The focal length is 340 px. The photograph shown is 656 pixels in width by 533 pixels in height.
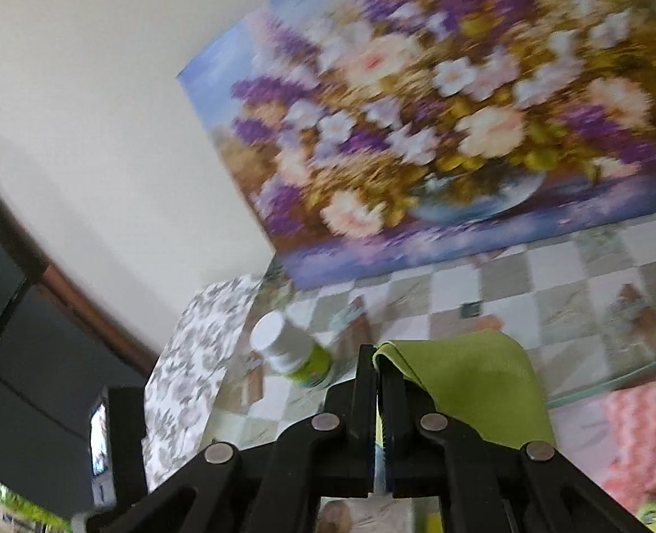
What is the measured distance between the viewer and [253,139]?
17.38 inches

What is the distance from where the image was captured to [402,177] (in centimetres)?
39.5

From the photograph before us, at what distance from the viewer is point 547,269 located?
331mm

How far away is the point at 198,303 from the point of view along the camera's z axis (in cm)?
77.8

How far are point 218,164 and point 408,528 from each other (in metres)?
0.594

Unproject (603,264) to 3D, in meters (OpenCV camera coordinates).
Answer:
(0.299, -0.001, 0.285)

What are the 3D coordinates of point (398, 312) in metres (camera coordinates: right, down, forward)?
(0.088, 0.058, 0.424)

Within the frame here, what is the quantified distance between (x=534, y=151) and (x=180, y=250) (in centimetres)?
76.2

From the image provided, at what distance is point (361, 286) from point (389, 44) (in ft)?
1.077

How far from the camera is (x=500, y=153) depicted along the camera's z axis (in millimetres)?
330

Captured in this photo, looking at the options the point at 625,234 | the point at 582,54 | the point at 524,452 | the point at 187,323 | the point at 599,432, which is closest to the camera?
the point at 524,452

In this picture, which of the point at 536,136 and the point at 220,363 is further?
the point at 220,363

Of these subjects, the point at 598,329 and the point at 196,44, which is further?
the point at 196,44

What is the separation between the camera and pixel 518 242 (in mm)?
378

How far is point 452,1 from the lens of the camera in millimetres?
256

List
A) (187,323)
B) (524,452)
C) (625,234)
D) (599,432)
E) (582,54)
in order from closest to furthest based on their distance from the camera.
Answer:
1. (524,452)
2. (599,432)
3. (582,54)
4. (625,234)
5. (187,323)

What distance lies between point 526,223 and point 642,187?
0.163m

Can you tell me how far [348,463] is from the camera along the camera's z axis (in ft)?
0.233

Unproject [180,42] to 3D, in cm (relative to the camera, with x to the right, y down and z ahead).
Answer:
(-24.8, -35.0, 42.3)

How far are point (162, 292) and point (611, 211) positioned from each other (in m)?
1.095

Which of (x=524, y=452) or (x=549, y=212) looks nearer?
(x=524, y=452)

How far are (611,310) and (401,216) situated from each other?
0.276m

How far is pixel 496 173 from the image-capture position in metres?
0.345
